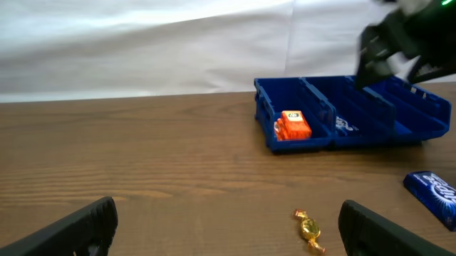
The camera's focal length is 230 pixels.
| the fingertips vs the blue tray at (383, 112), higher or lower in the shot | lower |
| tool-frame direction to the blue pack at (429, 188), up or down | down |
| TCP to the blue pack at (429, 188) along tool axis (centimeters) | 17.3 |
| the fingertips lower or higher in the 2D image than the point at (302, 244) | higher |
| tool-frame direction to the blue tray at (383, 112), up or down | down |
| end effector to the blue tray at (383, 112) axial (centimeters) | 29.4 |
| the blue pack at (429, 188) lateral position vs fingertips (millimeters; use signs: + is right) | 254 |
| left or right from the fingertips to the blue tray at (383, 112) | right |
